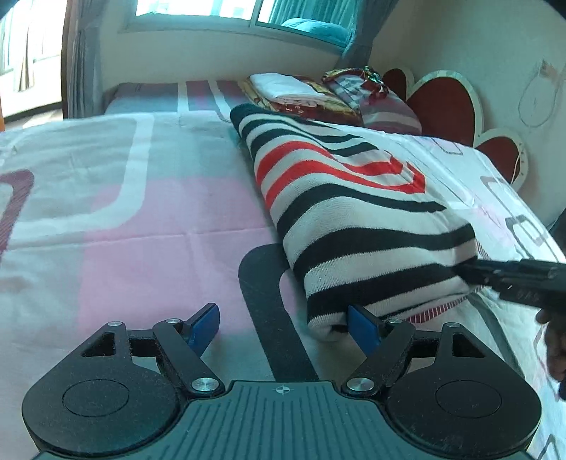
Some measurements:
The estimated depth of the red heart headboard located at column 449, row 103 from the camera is 4 feet.
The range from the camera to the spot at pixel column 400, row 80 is 6 feet.
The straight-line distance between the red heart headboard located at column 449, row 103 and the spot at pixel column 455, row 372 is 6 feet.
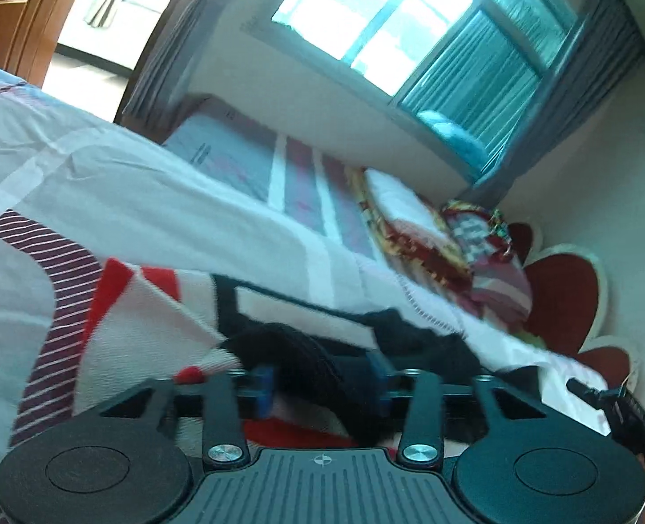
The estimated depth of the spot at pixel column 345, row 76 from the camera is 5 feet.
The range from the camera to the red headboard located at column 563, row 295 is 5 feet.
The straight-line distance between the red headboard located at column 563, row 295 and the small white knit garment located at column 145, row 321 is 7 feet.
